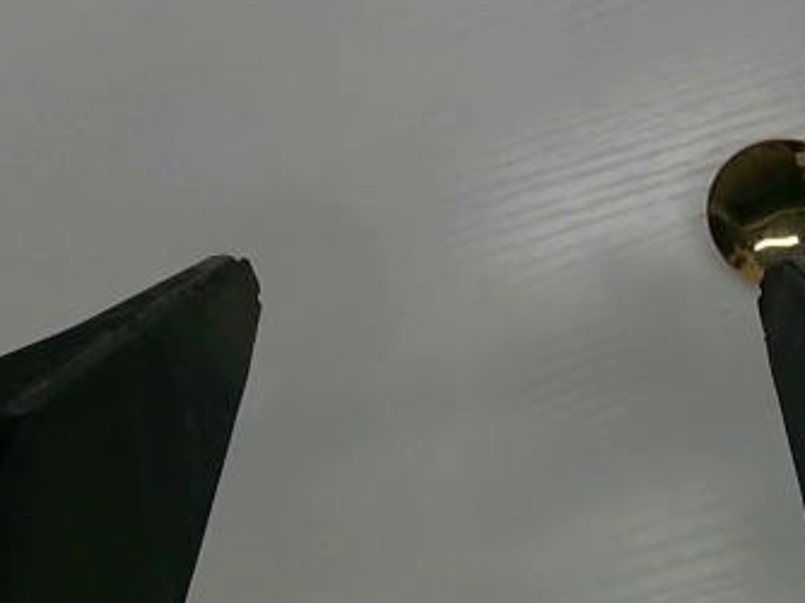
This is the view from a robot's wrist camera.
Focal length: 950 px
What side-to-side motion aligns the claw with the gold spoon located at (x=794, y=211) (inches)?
2.7 inches to the right

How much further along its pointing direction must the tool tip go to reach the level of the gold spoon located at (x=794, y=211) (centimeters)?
Approximately 5.5 centimeters

